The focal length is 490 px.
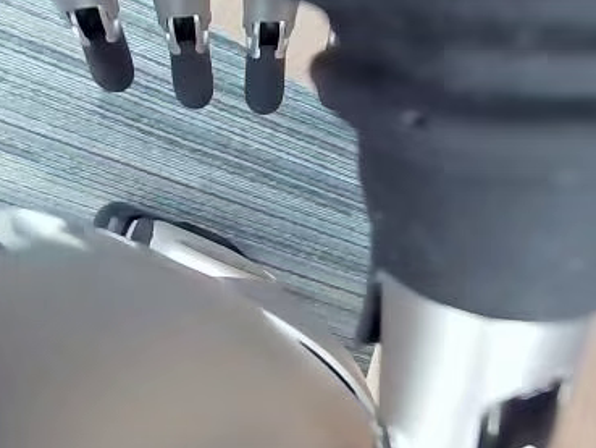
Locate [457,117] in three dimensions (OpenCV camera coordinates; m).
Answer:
(0.013, -0.009, 0.040)

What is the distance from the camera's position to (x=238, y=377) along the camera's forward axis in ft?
0.33

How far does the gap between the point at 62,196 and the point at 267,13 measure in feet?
1.62

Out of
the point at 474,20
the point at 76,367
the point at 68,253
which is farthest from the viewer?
the point at 68,253

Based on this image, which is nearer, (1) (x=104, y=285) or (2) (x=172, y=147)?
(1) (x=104, y=285)

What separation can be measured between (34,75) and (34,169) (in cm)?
10.9

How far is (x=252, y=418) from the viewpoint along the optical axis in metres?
0.09

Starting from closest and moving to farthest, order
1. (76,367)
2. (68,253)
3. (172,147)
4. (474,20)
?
1. (474,20)
2. (76,367)
3. (68,253)
4. (172,147)

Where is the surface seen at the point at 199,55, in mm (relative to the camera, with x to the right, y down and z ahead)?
(-33, -56, 158)

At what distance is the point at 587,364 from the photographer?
2.191ft

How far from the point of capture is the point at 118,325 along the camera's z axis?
3.58 inches

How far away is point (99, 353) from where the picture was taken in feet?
0.27

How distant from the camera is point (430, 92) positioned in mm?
41

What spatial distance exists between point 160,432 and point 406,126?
0.06m

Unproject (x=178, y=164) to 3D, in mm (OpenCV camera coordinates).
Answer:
(-146, -74, 587)

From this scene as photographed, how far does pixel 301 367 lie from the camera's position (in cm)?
11.8

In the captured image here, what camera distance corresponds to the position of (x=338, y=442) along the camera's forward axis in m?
0.10

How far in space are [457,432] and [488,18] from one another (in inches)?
1.79

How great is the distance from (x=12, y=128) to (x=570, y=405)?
75.2 centimetres

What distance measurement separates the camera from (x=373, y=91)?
0.04m

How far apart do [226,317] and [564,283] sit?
0.08 m

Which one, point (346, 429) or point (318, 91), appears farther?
point (346, 429)
